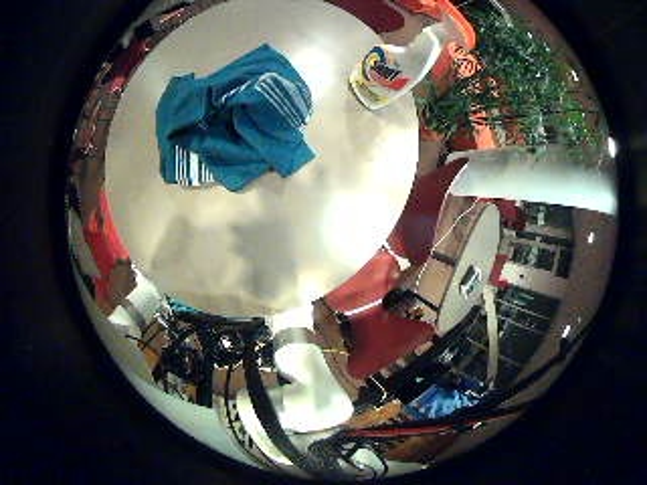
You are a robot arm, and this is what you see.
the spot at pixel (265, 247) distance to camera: 27.0 cm
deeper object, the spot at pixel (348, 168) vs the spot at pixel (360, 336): the spot at pixel (360, 336)
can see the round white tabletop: true
